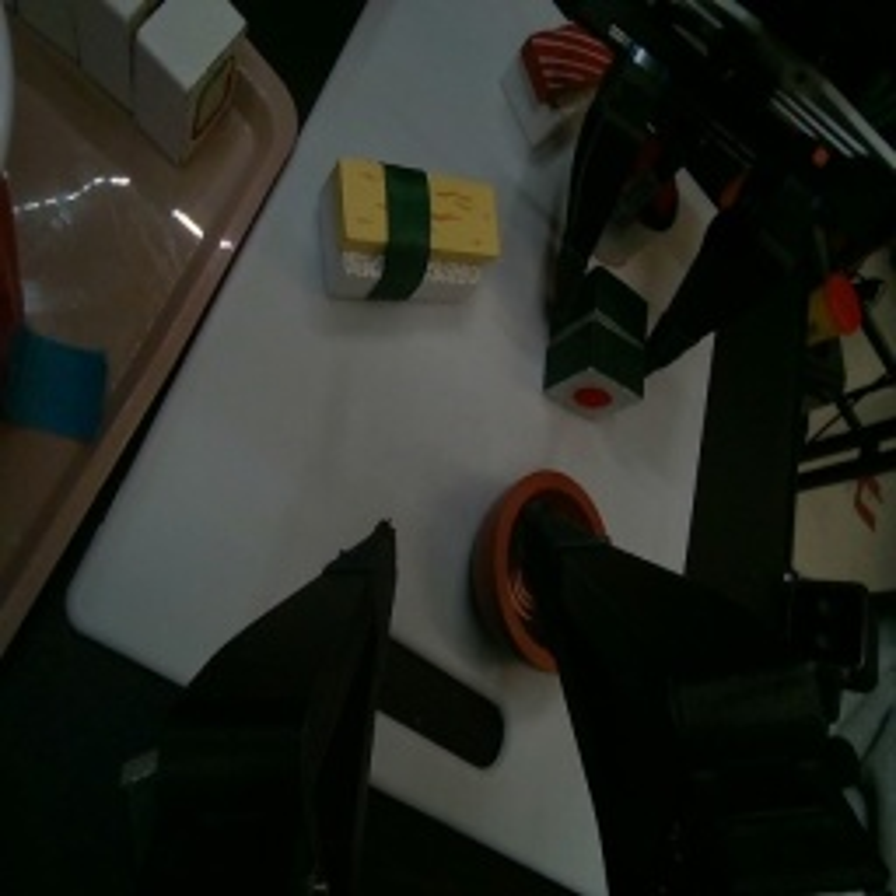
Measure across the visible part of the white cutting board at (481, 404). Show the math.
Real span ~ 27.1 cm
Edges: (231, 277), (687, 509)
Span in pixels = sqrt((687 - 231)**2 + (509 - 277)**2) = 512 px
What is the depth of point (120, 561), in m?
0.192
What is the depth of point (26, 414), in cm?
18.4
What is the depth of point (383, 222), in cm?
22.5
